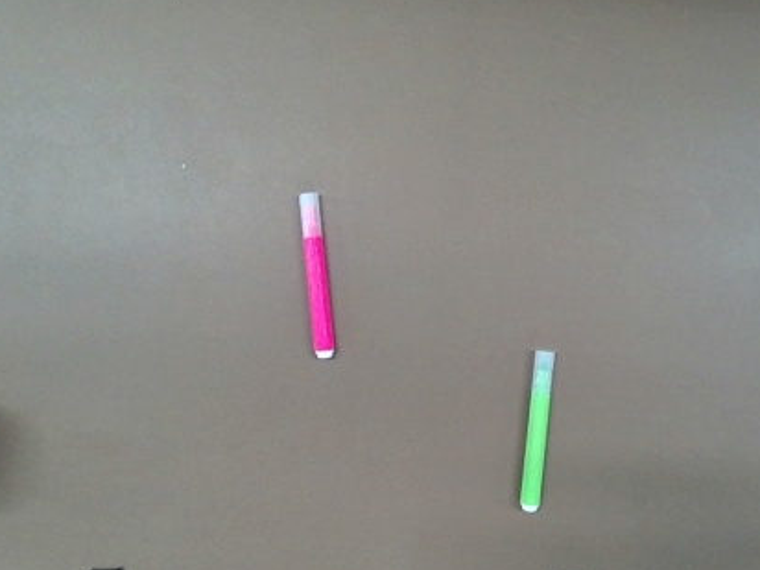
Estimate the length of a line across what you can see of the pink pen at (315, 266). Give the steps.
Real size ≈ 13.4 cm
Endpoints: (308, 192), (325, 359)
Size in the image = sqrt((325 - 308)^2 + (359 - 192)^2) = 168 px
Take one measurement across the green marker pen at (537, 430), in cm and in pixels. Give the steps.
Real size ≈ 13.2 cm
Endpoints: (529, 512), (545, 350)
Size in the image = sqrt((545 - 529)^2 + (512 - 350)^2) = 163 px
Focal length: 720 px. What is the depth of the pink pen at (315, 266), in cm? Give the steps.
Distance from the camera = focal length * real size / size in the image = 720 * 13.4 / 168 = 57.4 cm
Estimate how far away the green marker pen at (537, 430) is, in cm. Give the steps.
Distance from the camera = focal length * real size / size in the image = 720 * 13.2 / 163 = 58.3 cm
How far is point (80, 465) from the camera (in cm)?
59.7
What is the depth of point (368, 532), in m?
0.595
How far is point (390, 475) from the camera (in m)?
0.591
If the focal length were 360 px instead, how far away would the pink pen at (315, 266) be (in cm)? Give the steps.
Distance from the camera = focal length * real size / size in the image = 360 * 13.4 / 168 = 28.7 cm
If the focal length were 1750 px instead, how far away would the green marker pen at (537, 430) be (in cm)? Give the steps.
Distance from the camera = focal length * real size / size in the image = 1750 * 13.2 / 163 = 141.7 cm
